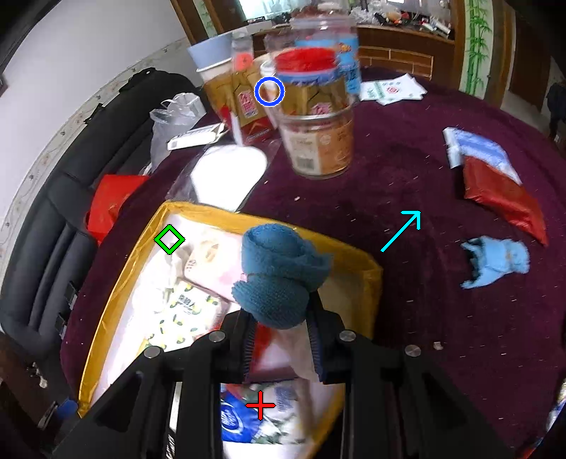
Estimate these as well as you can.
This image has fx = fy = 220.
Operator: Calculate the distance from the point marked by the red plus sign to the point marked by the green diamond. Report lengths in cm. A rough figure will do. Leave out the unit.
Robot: 18
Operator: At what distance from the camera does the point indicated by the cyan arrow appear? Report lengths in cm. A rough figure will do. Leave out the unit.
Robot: 19
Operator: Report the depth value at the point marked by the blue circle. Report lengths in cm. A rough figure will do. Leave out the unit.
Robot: 24
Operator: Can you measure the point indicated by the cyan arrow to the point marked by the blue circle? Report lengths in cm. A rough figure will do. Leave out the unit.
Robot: 23
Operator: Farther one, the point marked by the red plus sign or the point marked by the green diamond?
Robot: point marked by the green diamond
